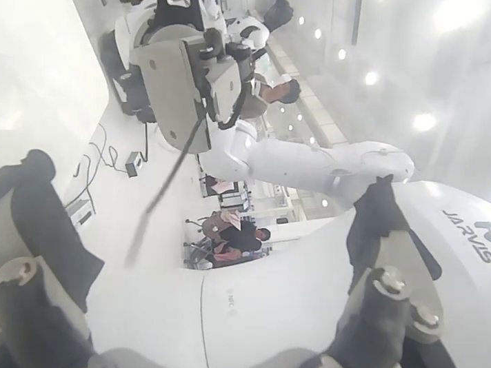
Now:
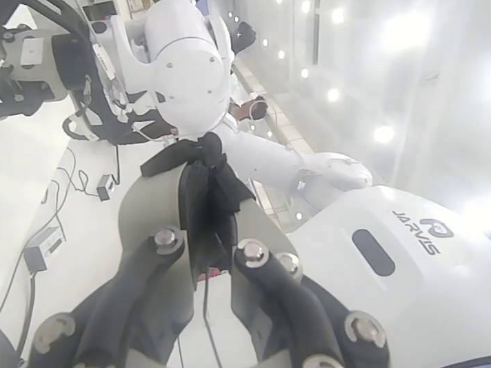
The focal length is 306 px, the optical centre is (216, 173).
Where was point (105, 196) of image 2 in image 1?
[133, 173]
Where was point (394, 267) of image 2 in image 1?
[440, 271]
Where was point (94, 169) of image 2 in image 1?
[124, 146]
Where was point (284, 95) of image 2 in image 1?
[318, 77]
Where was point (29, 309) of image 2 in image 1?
hidden
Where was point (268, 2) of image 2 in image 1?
out of view
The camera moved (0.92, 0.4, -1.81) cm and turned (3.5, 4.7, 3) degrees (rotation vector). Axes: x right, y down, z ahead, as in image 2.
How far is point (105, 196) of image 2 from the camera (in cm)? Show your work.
Same point in image 1: (133, 173)
Lens distortion: small
With the camera's turn undone = (133, 173) rotated by (-3.5, -4.7, -3) degrees = (106, 197)
Shift in x = 106 − 105 = 1 px, too small to triangulate
Depth by eye ≈ 259.8 cm
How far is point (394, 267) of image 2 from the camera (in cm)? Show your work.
Same point in image 1: (440, 271)
Lens distortion: small
With the camera's turn undone = (440, 271) rotated by (-3.5, -4.7, -3) degrees = (412, 275)
Shift in x = 412 − 394 = 18 px
Pixels from centre = 412 − 216 = 196 px
Depth = (focal length × move right − pixels from centre × move ahead) ÷ shift = (306 × 0.92 − 196 × (-1.81)) ÷ 18 = (281.52 − (-354.76)) ÷ 18 = 636.28 ÷ 18 = 35.3 cm
